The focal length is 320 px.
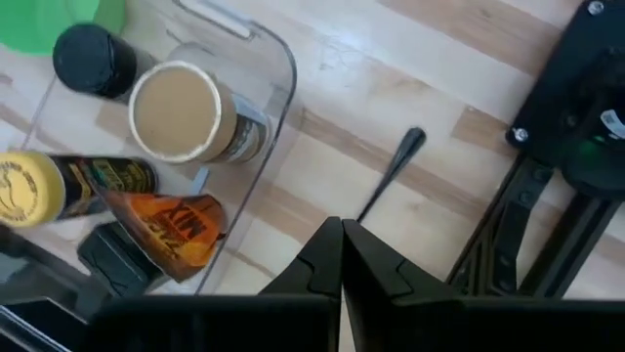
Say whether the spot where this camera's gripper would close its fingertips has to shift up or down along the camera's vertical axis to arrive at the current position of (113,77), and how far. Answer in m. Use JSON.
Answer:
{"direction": "up", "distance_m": 0.081}

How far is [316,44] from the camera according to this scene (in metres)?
0.288

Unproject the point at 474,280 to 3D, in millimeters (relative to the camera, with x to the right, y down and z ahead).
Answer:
(120, 76, 234)

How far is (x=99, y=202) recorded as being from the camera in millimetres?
238

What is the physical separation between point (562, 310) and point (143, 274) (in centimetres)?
24.6

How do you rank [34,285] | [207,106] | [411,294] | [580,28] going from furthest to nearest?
[34,285] > [580,28] > [207,106] > [411,294]

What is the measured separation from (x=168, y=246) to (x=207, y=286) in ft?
0.359

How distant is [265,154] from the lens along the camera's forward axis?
0.973 ft

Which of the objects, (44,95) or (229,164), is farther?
(44,95)

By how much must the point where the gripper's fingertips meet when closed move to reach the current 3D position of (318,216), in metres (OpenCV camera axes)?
(-0.004, 0.018, 0.183)

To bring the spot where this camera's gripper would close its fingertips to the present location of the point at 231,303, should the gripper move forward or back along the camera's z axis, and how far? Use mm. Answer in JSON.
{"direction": "back", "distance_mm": 74}

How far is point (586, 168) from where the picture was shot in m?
0.235

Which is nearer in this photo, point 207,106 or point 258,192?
point 207,106

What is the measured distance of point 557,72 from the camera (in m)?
0.240

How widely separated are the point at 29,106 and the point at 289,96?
0.899 feet

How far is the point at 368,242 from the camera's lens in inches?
3.33

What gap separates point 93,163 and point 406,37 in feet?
0.912

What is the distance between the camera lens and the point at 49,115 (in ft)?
1.061

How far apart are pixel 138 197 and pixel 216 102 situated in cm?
11.0

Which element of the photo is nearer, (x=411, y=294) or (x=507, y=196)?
(x=411, y=294)

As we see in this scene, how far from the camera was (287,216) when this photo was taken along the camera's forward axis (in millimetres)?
295

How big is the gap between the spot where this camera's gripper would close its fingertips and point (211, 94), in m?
0.119

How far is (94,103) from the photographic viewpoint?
12.48 inches

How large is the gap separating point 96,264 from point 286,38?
0.786 feet

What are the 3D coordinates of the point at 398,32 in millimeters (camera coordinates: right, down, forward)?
(77, -127, 279)

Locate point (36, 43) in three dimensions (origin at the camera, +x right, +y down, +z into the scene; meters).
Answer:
(-0.253, -0.123, 0.290)

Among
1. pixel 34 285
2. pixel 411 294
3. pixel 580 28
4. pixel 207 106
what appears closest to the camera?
pixel 411 294
